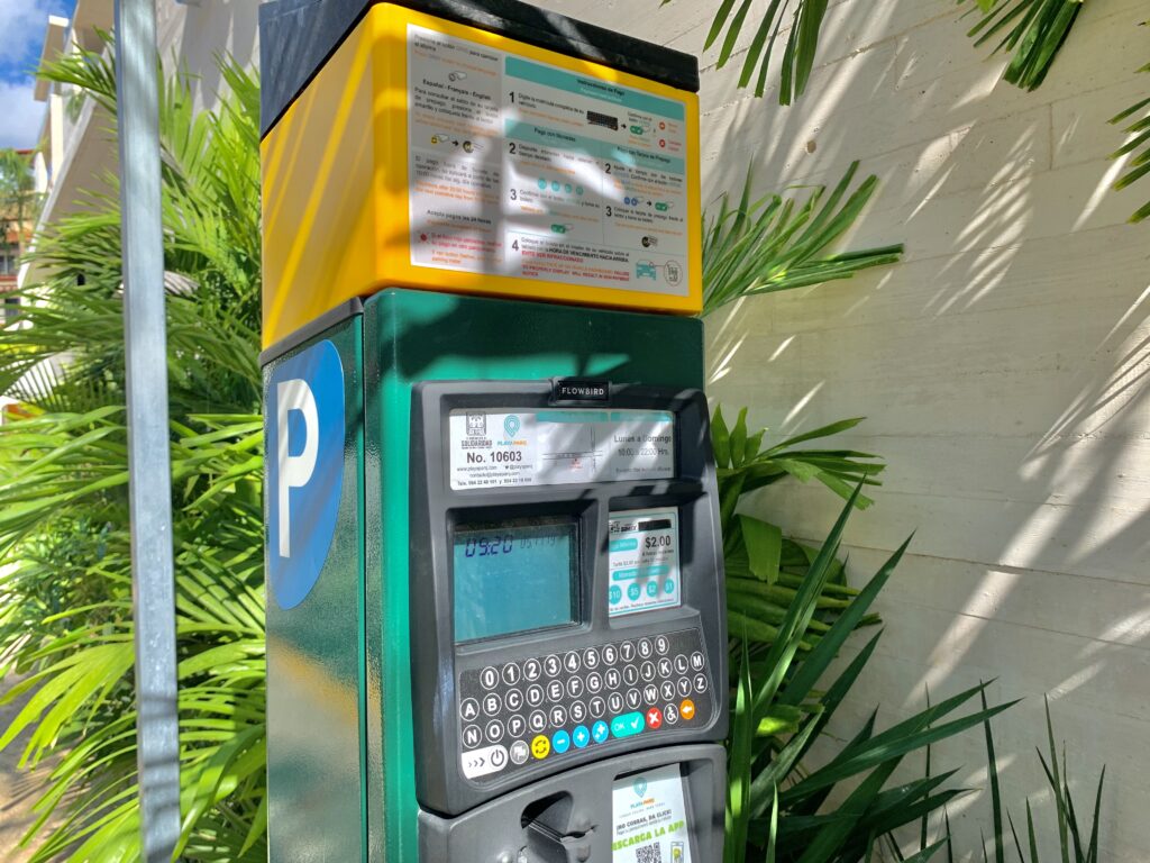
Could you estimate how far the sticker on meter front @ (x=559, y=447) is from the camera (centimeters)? Roughly 98.1 centimeters.
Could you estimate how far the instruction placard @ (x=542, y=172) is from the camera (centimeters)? Roughly 100.4 centimeters.
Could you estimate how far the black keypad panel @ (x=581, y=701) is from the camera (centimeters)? Roughly 96.9 centimeters.
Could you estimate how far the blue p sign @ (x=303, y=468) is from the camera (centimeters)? Roughly 109.0 centimeters.
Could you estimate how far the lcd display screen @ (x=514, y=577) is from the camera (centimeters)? Roughly 96.7 centimeters.
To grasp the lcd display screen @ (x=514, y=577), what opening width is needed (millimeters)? Maybe 111 millimeters.
